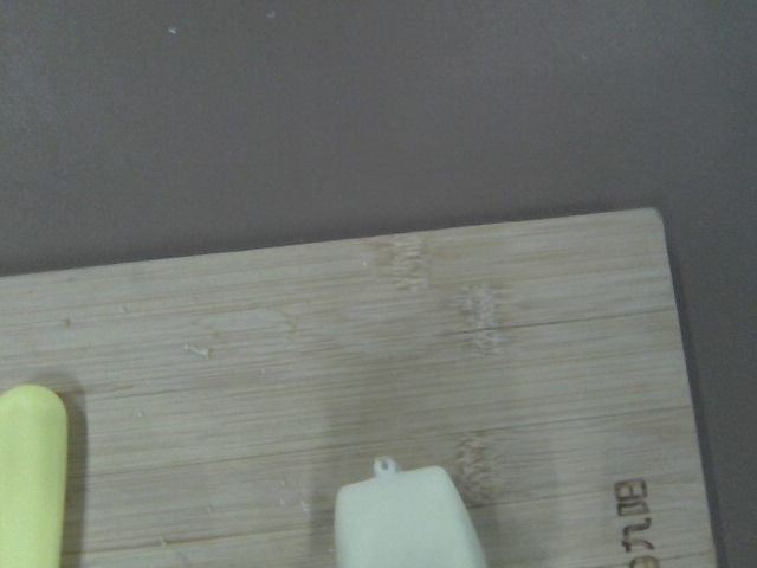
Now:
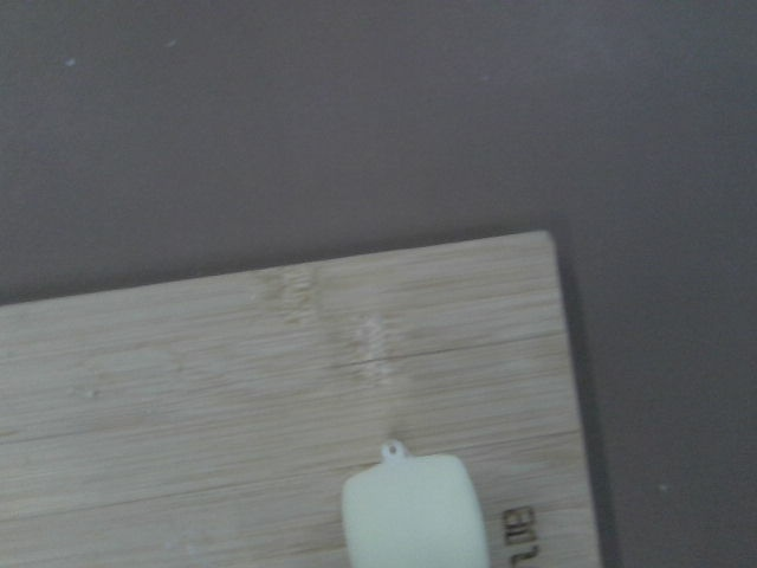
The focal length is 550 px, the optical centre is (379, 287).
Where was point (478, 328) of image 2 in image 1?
[589, 300]
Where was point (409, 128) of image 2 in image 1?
[512, 106]
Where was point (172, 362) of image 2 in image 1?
[285, 324]
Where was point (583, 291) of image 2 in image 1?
[685, 271]
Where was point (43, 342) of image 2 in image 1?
[159, 300]
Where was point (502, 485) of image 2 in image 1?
[612, 458]
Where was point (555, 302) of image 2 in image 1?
[665, 278]
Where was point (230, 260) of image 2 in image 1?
[335, 230]
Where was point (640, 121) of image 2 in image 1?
[741, 105]
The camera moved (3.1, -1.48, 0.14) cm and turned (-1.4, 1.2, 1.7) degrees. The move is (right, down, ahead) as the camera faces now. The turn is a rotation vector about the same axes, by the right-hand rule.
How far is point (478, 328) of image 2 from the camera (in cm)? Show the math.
In image 1: (589, 300)
Lens distortion: small
Without the rotation = (589, 300) rotated by (1.4, -1.2, -1.7) degrees = (576, 280)
Parallax in x = 576 − 478 = 98 px
Pixels from centre = 576 − 379 = 197 px
Depth = (focal length × move right − pixels from centre × move ahead) / parallax = (550 × 3.1 − 197 × 0.14) / 98 = (1705 − 27.58) / 98 = 1677.42 / 98 = 17.1 cm
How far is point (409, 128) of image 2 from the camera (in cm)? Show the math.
In image 1: (512, 106)
Lens distortion: small
Without the rotation = (512, 106) rotated by (1.4, -1.2, -1.7) degrees = (495, 88)
Parallax in x = 495 − 409 = 86 px
Pixels from centre = 495 − 379 = 116 px
Depth = (focal length × move right − pixels from centre × move ahead) / parallax = (550 × 3.1 − 116 × 0.14) / 86 = (1705 − 16.24) / 86 = 1688.76 / 86 = 19.6 cm
